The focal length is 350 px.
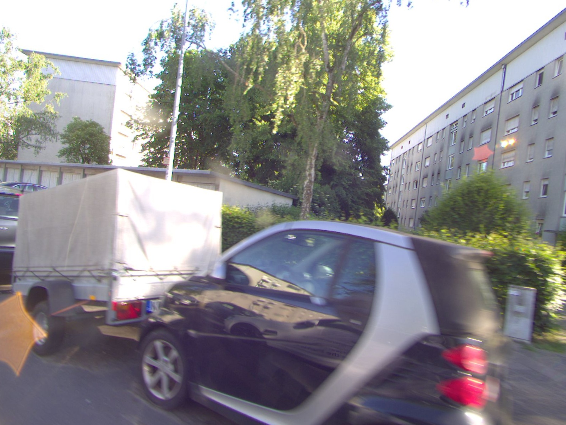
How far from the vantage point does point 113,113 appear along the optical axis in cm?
4353

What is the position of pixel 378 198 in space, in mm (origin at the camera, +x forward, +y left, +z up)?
(31271, -8661, 1215)

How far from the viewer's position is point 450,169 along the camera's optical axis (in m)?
39.0

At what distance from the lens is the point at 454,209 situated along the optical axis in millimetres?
6677

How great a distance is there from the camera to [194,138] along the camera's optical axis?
36.9 metres

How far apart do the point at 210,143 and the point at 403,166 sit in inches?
1564

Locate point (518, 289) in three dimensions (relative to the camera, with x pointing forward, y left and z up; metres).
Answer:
(4.90, -3.45, -1.09)

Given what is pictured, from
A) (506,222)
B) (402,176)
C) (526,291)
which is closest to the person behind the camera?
(526,291)

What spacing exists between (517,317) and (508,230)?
1759 mm

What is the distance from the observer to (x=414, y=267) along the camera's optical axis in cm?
183

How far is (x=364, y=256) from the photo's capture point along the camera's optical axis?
6.50ft

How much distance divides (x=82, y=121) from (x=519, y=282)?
42.1m

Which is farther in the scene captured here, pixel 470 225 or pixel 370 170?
pixel 370 170

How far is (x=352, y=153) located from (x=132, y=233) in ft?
94.1

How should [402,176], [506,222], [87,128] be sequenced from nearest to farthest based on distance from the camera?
1. [506,222]
2. [87,128]
3. [402,176]

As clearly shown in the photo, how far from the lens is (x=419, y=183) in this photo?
47978 mm

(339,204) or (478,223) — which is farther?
(339,204)

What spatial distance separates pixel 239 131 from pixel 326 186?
16805 mm

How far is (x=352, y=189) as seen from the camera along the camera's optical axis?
27.8 m

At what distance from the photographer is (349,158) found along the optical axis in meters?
27.8

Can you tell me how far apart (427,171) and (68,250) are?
47.2 m

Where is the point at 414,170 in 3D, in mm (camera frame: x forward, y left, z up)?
(51423, -19673, 6098)

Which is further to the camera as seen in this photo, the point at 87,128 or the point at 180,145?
the point at 87,128
